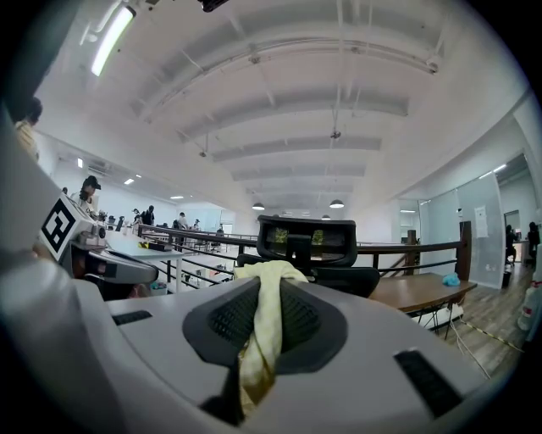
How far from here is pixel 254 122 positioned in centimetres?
275.5

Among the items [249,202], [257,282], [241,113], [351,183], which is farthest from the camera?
[249,202]

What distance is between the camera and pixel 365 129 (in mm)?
2364

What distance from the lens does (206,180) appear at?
4526 millimetres

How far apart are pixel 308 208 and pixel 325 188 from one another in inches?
56.68

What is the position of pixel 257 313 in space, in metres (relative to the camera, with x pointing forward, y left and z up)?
(0.089, 0.011, -0.080)

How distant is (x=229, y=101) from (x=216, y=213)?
4410mm

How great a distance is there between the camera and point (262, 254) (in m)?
0.44

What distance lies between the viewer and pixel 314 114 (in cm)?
234.4

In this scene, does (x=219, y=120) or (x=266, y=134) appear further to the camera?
(x=266, y=134)

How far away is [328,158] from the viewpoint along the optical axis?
12.237 ft

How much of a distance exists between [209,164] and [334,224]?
5.21 metres

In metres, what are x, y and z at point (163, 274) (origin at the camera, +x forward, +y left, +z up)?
(1.899, 2.060, -1.139)

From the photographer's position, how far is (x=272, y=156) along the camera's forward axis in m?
4.04

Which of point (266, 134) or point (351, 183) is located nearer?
point (266, 134)

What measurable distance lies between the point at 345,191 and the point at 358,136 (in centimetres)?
282.8

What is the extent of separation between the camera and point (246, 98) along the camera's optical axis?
2.11 meters
